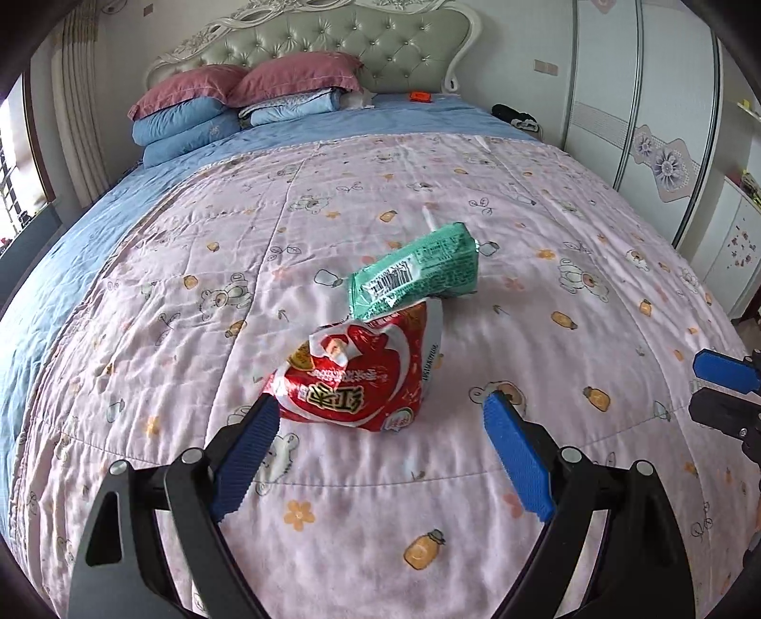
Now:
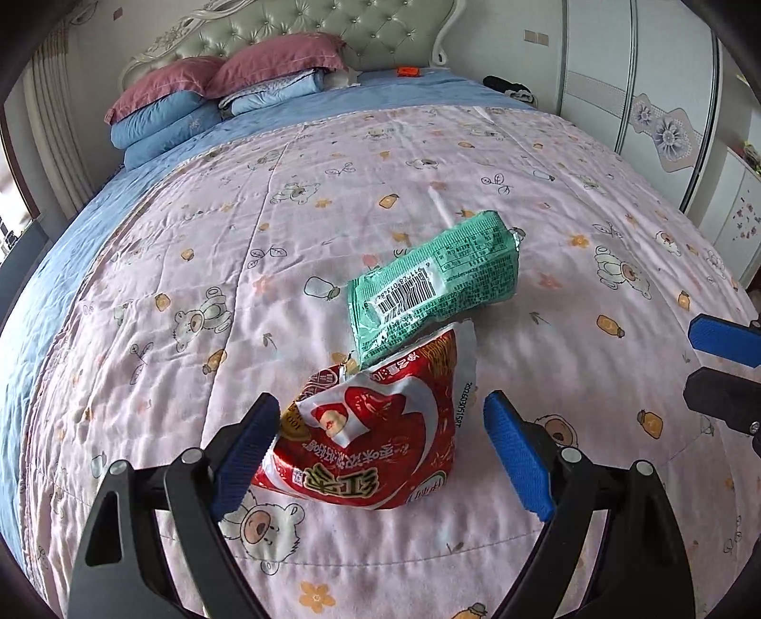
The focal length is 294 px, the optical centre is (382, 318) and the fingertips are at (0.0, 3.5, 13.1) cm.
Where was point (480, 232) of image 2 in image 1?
[449, 237]
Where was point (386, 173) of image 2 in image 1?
[388, 192]
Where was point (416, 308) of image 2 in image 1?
[398, 289]
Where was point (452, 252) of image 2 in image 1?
[427, 250]
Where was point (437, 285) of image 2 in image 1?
[414, 273]
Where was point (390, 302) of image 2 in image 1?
[380, 285]
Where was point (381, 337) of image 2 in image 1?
[371, 310]
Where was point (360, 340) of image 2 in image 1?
[355, 314]
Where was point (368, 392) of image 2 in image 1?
[363, 329]
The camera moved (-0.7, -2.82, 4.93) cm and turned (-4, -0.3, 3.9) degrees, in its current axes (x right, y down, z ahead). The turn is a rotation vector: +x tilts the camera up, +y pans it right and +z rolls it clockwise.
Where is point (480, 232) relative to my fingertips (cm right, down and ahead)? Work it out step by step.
Match in image 1: (449, 237)
Lens distortion: too large to triangulate
Estimated depth ~ 13.8 cm
Right of the camera ~ 5.0 cm
Down from the camera ~ -4.3 cm
From the fingertips = (right, down, depth) - fingertips = (5.0, -4.3, 13.8) - (0.0, 3.5, 13.1) = (5.0, -7.8, 0.7) cm
Between the fingers? no
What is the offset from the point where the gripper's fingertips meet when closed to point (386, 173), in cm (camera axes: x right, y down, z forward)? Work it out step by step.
Match in image 1: (388, 192)
Lens distortion: small
Corrected for the turn = (388, 192) rotated by (4, 0.3, -3.9) degrees = (380, 167)
Disparity in x = 380 - 386 = -6 px, too small to triangulate
Estimated depth ~ 30.4 cm
Right of the camera ~ 0.5 cm
Down from the camera ~ -16.5 cm
From the fingertips = (right, down, depth) - fingertips = (0.5, -16.5, 30.4) - (0.0, 3.5, 13.1) = (0.5, -20.0, 17.3) cm
Between the fingers? no
